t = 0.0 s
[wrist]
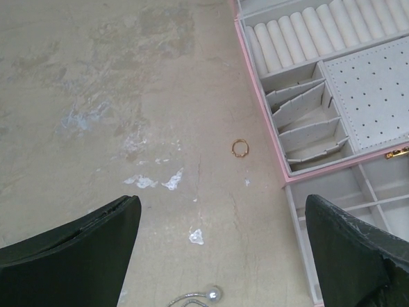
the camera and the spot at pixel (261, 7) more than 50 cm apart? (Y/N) N.
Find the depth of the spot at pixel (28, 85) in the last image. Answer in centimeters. Around 42.5 cm.
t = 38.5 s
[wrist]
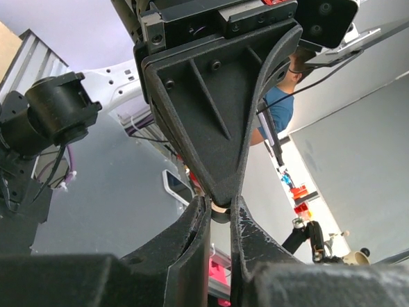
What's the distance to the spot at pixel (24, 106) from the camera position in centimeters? 52.9 cm.
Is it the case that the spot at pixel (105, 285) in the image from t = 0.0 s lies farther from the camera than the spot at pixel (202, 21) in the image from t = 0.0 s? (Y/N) N.
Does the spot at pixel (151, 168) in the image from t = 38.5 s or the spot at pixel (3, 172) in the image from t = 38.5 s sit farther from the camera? Probably the spot at pixel (151, 168) in the image from t = 38.5 s.
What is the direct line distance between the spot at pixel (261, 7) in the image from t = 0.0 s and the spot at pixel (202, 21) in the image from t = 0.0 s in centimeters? They're about 12.0 cm apart.
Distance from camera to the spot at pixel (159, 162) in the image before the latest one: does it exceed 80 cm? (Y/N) N.
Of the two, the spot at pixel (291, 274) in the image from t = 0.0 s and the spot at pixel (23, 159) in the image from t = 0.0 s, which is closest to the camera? That's the spot at pixel (291, 274) in the image from t = 0.0 s.
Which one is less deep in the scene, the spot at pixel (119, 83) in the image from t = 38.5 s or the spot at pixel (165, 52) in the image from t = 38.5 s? The spot at pixel (165, 52) in the image from t = 38.5 s, it seems.
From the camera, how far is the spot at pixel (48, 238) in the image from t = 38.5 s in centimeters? About 45.3 cm from the camera.
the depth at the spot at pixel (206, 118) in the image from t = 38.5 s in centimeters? I'd estimate 15.9 cm.
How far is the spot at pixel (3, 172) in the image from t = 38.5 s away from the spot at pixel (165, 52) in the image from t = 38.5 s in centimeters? Roughly 38.0 cm.
